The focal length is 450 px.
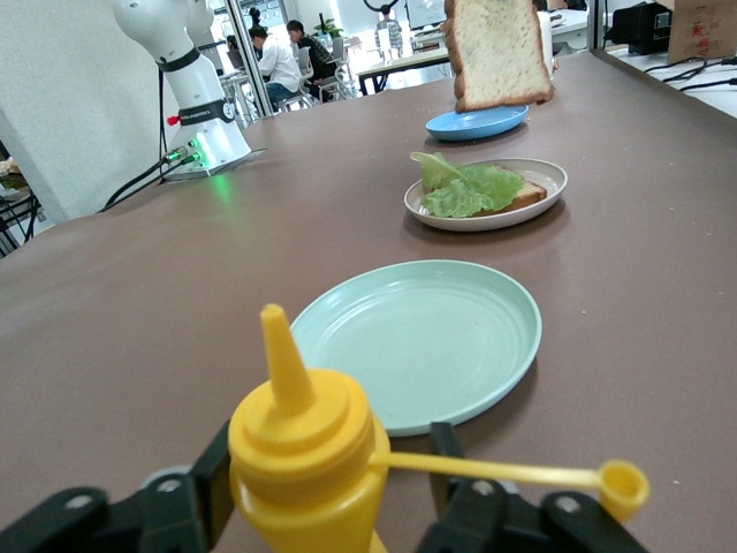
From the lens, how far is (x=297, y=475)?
4.34 inches

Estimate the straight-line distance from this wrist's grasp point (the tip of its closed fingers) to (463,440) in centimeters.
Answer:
13.3

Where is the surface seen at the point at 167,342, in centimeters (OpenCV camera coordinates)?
(-20.5, 6.5, 44.7)

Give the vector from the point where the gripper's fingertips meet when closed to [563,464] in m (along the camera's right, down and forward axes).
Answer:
(0.117, 0.043, 0.080)

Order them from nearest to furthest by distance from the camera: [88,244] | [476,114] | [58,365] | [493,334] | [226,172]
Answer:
[493,334]
[58,365]
[88,244]
[476,114]
[226,172]

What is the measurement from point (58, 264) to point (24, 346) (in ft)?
0.93

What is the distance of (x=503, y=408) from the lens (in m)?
0.29

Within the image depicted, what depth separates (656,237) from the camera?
0.42m

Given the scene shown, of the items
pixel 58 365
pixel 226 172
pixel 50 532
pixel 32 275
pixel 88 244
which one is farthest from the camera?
pixel 226 172

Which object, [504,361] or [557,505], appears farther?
[504,361]

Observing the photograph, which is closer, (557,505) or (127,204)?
(557,505)

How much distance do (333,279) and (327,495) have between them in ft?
1.24

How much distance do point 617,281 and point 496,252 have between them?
120 millimetres

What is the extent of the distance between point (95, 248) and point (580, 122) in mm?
881

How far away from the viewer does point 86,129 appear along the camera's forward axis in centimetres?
108.3

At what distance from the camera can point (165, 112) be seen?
110.0cm

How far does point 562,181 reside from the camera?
1.713 ft

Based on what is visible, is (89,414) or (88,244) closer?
(89,414)

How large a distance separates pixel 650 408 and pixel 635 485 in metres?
0.20

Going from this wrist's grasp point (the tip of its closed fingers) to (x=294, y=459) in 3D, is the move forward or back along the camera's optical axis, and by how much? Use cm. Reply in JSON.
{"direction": "back", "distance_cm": 5.2}

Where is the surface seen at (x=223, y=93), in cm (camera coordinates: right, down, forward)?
(-35.6, -44.5, 106.9)

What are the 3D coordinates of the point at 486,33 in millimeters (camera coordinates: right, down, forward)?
(241, -512, 926)

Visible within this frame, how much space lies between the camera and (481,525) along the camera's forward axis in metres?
0.10

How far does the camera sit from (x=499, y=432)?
0.890 ft

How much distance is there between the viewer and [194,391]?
0.37 metres

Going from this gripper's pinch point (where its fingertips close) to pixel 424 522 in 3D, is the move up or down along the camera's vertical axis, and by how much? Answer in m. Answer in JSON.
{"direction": "down", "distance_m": 0.069}

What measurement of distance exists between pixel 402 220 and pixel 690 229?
0.31 m
